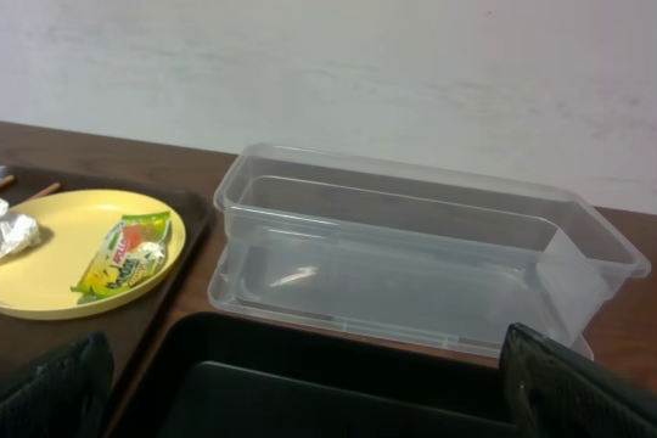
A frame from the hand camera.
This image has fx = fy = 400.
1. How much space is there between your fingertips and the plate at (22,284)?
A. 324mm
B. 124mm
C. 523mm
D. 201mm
A.
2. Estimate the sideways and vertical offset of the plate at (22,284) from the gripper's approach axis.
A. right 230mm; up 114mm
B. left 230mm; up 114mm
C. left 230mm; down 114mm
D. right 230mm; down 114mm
C.
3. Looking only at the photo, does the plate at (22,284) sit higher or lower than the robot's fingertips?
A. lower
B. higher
B.
